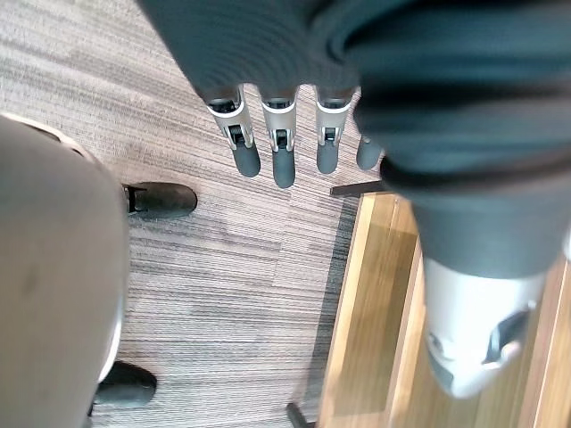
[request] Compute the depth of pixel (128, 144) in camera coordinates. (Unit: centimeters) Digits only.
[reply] 47
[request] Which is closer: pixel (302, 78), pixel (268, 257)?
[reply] pixel (302, 78)
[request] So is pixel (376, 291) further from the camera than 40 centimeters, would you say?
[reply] yep
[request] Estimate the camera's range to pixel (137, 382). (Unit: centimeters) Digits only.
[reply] 48
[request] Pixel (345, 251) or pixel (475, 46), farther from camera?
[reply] pixel (345, 251)
